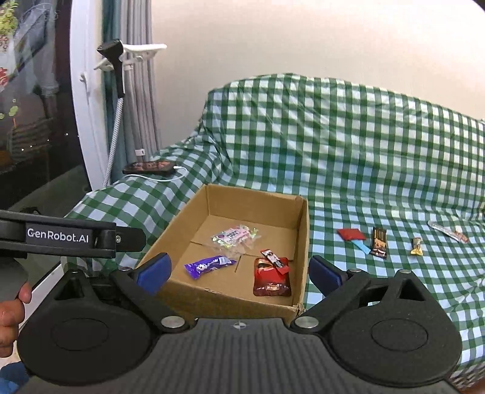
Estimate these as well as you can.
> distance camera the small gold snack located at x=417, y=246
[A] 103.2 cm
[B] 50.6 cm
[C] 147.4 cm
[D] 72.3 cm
B
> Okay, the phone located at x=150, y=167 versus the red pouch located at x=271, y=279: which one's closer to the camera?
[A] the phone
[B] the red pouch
B
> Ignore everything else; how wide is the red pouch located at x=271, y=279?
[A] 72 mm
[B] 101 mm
A
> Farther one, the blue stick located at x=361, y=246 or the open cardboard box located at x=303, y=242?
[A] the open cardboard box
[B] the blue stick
B
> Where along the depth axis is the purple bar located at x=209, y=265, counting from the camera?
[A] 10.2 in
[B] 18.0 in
B
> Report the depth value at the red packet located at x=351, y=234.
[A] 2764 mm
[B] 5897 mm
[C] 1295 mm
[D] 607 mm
D
